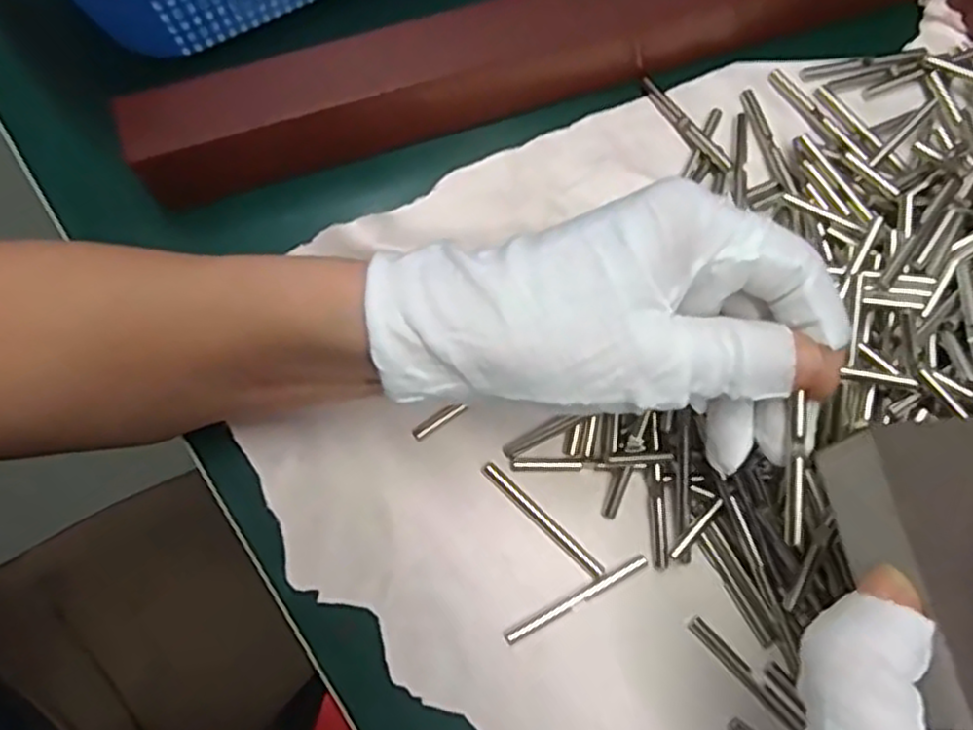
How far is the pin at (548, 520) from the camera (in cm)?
25.5
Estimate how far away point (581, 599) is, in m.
0.24
